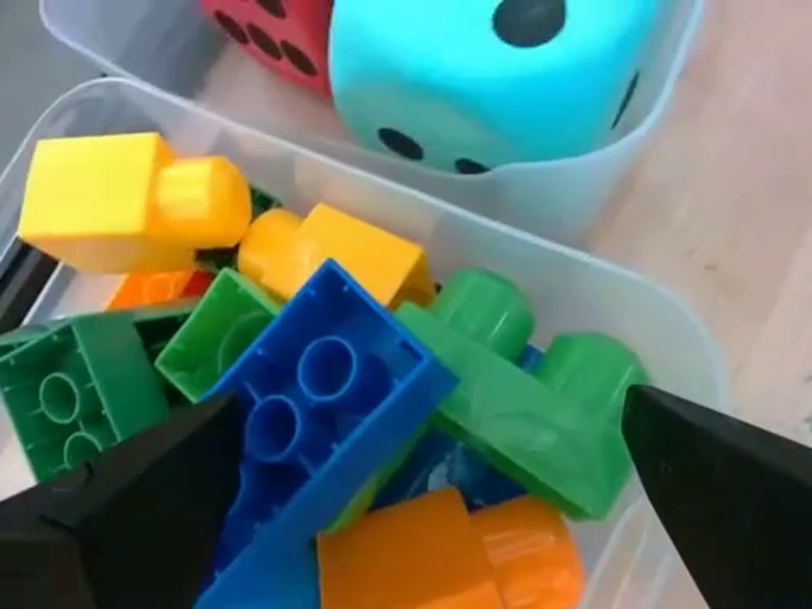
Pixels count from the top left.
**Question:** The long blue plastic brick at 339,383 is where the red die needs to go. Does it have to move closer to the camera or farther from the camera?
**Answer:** closer

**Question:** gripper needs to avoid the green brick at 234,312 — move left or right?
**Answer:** right

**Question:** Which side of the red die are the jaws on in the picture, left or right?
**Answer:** right

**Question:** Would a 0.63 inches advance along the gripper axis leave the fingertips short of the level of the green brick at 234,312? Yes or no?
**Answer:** yes

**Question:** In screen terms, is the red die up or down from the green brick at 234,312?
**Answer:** up

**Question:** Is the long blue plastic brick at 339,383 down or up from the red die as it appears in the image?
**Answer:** down

